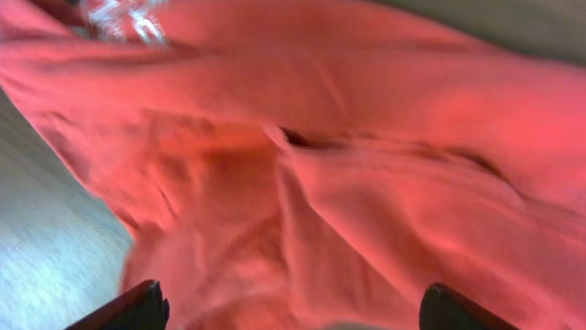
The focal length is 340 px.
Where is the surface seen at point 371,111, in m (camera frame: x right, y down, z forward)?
(0.042, -0.029, 0.185)

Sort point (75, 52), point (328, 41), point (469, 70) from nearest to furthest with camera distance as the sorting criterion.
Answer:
point (469, 70), point (328, 41), point (75, 52)

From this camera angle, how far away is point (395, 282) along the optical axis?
0.183 m

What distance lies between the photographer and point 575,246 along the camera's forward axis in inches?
6.93

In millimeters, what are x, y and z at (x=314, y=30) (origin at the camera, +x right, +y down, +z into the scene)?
(13, -81, 206)

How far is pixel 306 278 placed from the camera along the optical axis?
19.2cm

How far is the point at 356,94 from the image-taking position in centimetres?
18.6

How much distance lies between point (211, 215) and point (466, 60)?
167 mm

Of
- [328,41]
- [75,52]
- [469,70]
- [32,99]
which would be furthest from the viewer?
[32,99]

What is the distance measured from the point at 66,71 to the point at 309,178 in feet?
0.565

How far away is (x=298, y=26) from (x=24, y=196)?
249 mm

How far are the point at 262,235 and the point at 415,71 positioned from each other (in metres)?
0.127

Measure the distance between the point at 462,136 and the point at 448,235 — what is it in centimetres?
5.4

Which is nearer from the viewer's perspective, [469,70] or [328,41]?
[469,70]

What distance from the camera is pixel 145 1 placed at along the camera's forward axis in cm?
23.4

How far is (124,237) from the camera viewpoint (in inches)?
9.69

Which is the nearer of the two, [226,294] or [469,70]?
[469,70]

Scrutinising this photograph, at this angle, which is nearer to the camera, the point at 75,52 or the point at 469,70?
the point at 469,70

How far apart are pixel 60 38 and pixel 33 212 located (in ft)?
0.446

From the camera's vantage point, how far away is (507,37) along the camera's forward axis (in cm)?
21.1

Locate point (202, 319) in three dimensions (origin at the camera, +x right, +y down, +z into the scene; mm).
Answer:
(-58, 100, 217)

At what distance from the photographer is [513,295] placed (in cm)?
18.0

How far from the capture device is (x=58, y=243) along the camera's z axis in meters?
0.257
